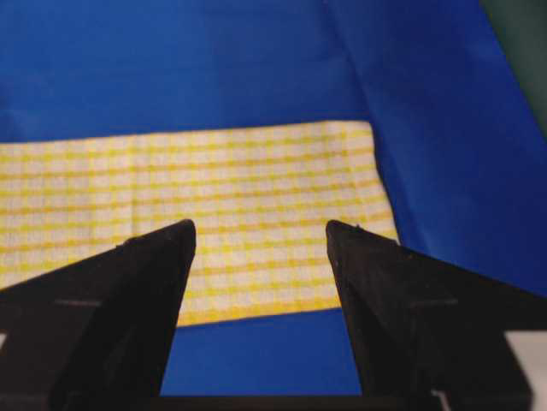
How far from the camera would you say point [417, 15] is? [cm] 48.3
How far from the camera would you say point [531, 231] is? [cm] 38.5
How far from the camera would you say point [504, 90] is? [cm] 44.7
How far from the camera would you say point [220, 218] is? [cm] 37.6
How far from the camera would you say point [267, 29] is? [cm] 46.4
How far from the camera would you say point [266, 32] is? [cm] 46.3
